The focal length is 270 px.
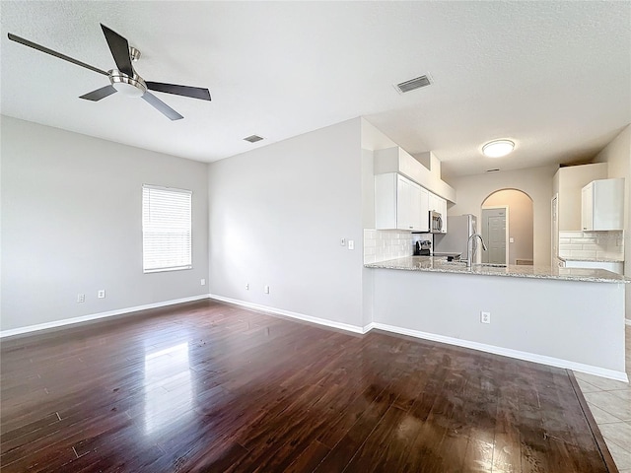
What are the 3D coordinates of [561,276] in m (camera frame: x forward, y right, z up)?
(2.66, 2.39, -0.39)

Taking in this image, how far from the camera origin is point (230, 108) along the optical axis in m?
3.45

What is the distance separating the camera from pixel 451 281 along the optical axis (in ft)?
10.9

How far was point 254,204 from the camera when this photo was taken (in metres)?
5.04

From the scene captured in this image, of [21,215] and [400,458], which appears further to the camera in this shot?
[21,215]

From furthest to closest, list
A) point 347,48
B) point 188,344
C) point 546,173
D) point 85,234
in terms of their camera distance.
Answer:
point 546,173 → point 85,234 → point 188,344 → point 347,48

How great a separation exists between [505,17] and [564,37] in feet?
2.01

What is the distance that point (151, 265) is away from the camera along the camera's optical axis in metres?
5.06

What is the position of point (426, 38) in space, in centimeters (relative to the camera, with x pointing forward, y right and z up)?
(221, 90, 160)

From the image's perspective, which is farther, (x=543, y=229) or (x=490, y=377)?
(x=543, y=229)

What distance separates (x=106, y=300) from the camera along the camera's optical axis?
449 centimetres

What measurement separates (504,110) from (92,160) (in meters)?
6.01

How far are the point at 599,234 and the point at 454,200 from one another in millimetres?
2783

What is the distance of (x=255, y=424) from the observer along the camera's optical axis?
1.91m

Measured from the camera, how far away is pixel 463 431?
71.6 inches

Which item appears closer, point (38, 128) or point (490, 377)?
point (490, 377)

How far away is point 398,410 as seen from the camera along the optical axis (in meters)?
2.04

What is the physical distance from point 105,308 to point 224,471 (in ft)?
13.7

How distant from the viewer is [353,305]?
375cm

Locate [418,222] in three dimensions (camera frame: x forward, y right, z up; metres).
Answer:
(4.58, 1.73, 0.24)

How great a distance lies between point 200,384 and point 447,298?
9.36 ft

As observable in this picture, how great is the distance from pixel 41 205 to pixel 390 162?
16.4ft

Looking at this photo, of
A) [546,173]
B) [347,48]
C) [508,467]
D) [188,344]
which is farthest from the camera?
[546,173]
